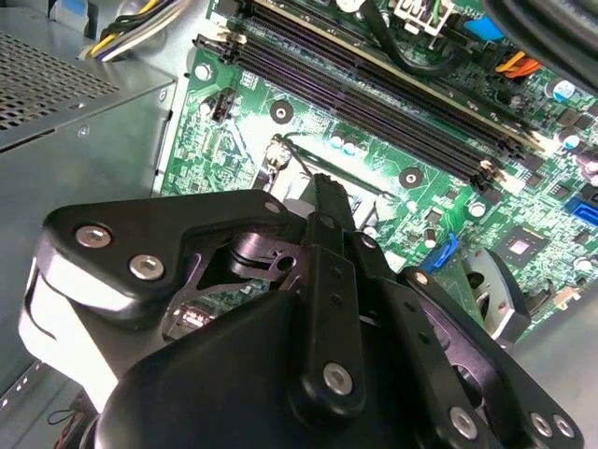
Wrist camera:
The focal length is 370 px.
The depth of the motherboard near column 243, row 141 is 20.0 centimeters.
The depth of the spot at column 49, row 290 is 7.1 centimeters.
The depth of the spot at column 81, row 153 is 14.3 centimeters.
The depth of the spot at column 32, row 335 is 7.9 centimeters.
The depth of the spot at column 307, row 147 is 19.5 centimeters.
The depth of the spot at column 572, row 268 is 20.1 centimeters.
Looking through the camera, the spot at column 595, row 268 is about 19.8 centimeters away.
